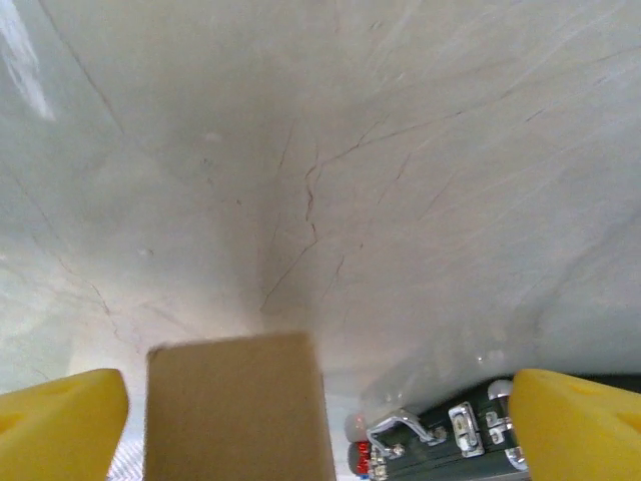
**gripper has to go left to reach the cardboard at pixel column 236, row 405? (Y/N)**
Y

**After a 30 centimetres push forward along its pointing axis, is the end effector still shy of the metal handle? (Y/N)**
N

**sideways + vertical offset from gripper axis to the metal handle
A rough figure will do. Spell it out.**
Right eight centimetres / down twenty-four centimetres

